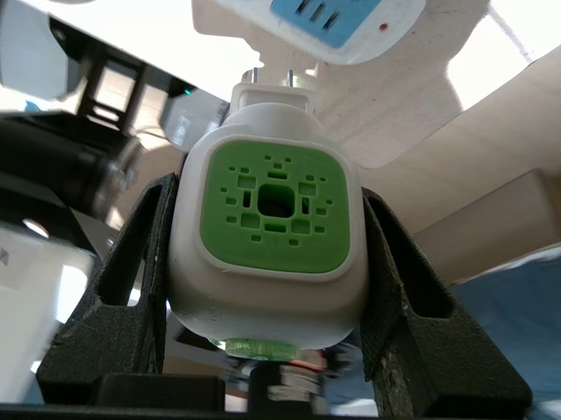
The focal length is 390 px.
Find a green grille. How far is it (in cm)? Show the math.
Position in the image: (275, 198)
Endpoints: (204, 198), (348, 216)
Size in pixels = sqrt((348 - 204)^2 + (216 - 198)^2) = 145 px
Physical size: about 3.8 cm
Distance = focal length * physical size / size in pixels = 390 * 3.8 / 145 = 10.2 cm
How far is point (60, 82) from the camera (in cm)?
90.2
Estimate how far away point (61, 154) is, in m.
0.458
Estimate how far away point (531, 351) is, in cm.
102.5
